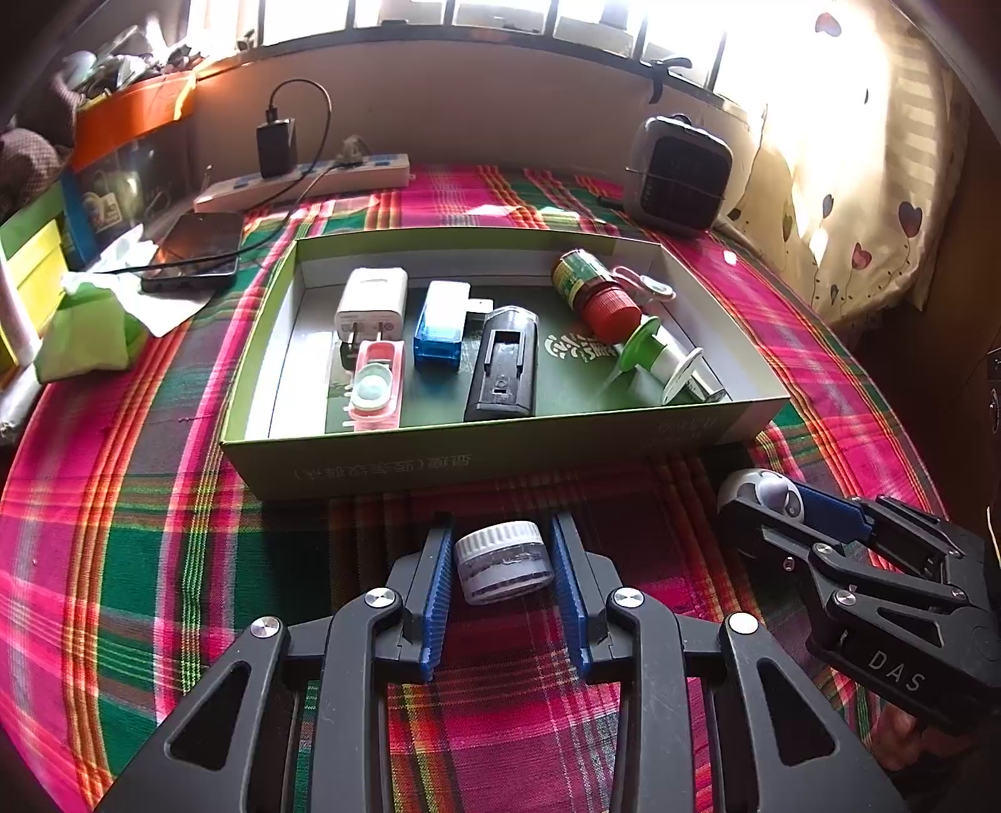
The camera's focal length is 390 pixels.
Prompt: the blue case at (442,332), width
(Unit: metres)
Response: approx. 0.021 metres

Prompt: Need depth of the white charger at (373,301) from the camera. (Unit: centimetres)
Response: approx. 16.9 centimetres

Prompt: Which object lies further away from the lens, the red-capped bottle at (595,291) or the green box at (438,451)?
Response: the red-capped bottle

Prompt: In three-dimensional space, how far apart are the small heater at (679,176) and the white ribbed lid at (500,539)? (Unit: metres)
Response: approx. 0.412 metres

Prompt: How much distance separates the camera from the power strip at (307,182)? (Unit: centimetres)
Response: approx. 31.1 centimetres

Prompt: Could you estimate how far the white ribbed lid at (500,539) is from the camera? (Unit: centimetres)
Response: approx. 10.3 centimetres

